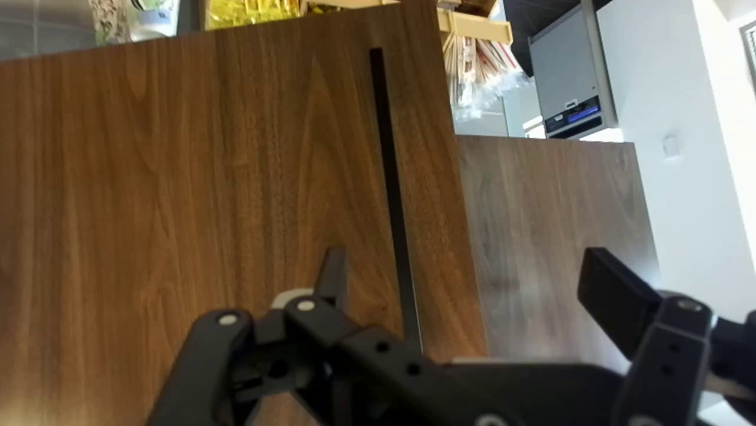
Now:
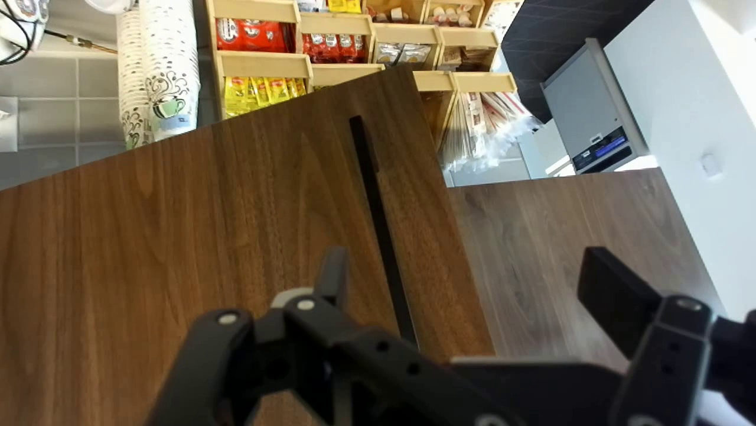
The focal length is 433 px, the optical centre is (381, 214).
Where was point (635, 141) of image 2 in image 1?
[607, 112]
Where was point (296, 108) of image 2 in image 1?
[309, 27]
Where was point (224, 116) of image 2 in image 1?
[208, 18]
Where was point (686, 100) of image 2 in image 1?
[663, 79]
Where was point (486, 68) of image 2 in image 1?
[485, 14]
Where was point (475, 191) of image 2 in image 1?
[461, 141]
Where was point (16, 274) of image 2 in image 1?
out of view
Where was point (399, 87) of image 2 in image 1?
[421, 24]
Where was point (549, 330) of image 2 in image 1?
[509, 282]
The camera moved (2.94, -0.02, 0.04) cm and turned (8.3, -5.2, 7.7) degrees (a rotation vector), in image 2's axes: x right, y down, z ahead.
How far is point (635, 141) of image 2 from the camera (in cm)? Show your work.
Match in image 1: (607, 112)
Lens distortion: small
With the camera's turn undone = (607, 112) rotated by (-8.3, 5.2, -7.7) degrees = (640, 140)
Disparity in x = 640 - 635 = 5 px, too small to triangulate
Depth ≈ 253.5 cm
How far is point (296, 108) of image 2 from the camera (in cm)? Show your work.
Match in image 1: (309, 27)
Lens distortion: small
With the camera's turn undone = (309, 27) rotated by (-8.3, 5.2, -7.7) degrees = (333, 107)
Disparity in x = 333 - 296 = 37 px
Pixels from centre = 333 - 381 = -48 px
Depth = (focal length × move right - pixels from centre × move ahead) / disparity = (433 × 2.94 - (-48) × 0.04) / 37 = (1273.02 - (-1.92)) / 37 = 1274.94 / 37 = 34.5 cm
